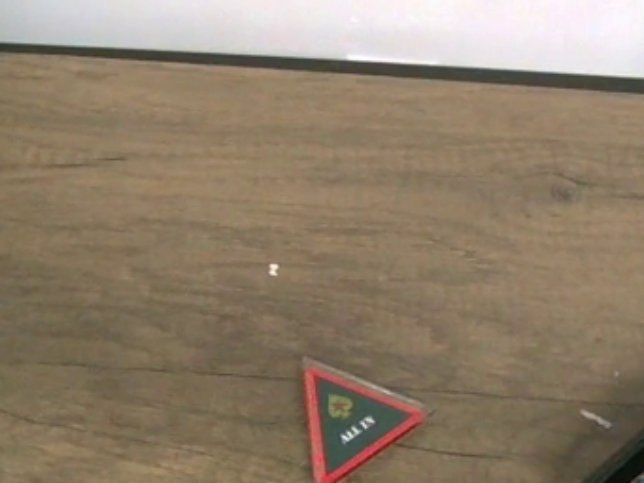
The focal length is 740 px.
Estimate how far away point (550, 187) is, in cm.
44.1
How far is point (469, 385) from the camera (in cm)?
37.0
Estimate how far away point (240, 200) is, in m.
0.436
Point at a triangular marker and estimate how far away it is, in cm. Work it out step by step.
Location: (355, 417)
Endpoints: (308, 424), (426, 411)
Size in pixels = √((426 − 308)² + (424 − 411)²) = 119 px
Real size ≈ 5.7 cm
Depth = focal length × real size ÷ size in pixels = 740 × 5.7 ÷ 119 = 35.4 cm
